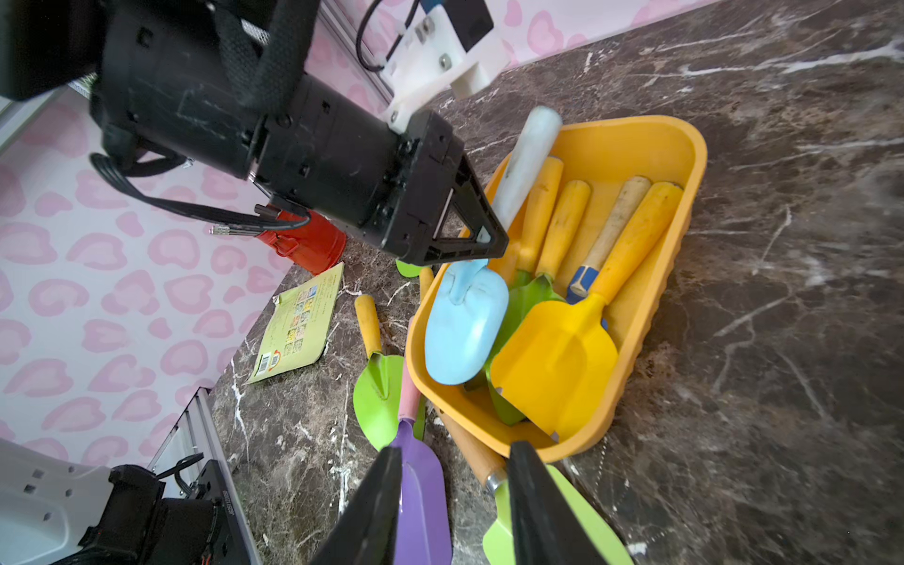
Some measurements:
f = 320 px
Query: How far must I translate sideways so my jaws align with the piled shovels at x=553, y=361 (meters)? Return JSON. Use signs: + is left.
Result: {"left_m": -0.073}
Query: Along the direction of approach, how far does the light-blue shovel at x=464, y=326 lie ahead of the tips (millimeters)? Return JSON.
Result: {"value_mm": 131}
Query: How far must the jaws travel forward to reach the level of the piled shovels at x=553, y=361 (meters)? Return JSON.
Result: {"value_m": 0.115}
